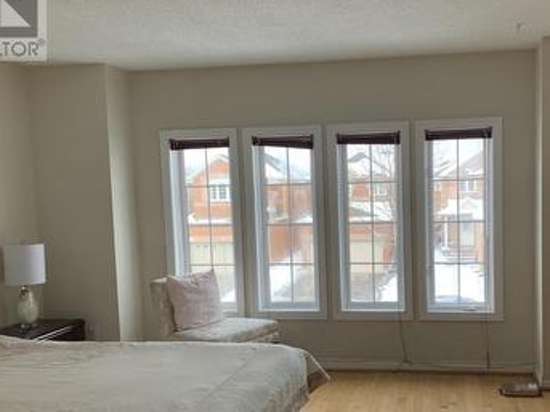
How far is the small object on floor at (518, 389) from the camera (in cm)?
455.5
